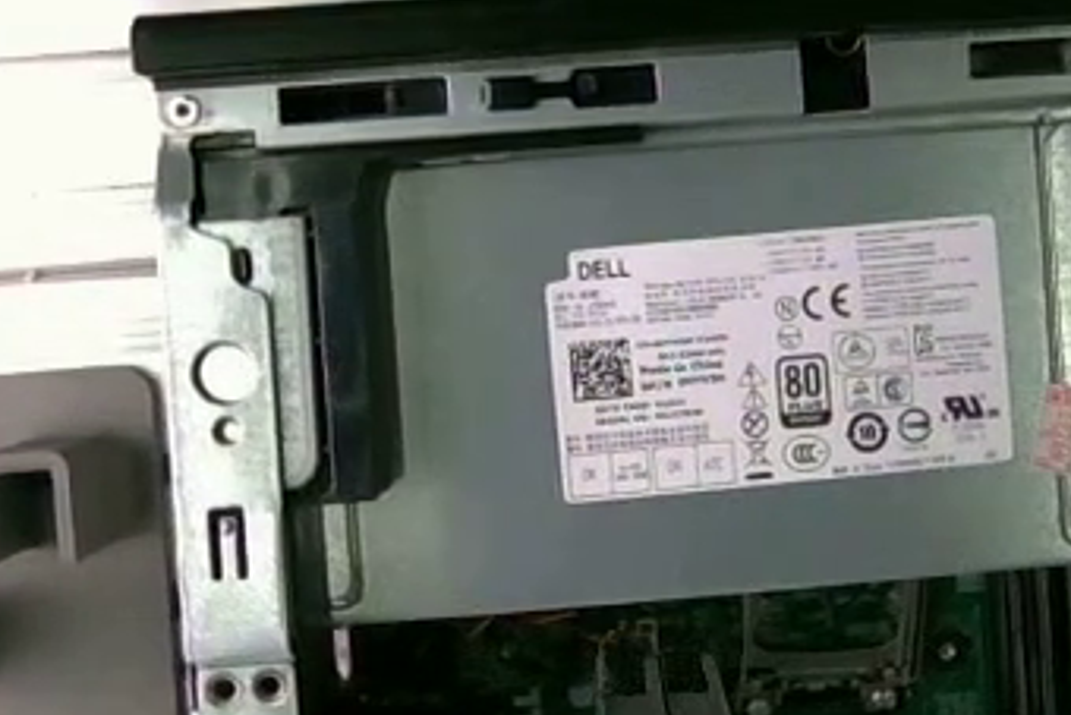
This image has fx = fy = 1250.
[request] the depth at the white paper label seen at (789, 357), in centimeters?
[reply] 21.3
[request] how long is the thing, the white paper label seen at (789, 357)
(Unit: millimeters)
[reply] 78
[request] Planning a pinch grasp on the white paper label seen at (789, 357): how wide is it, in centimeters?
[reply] 4.3
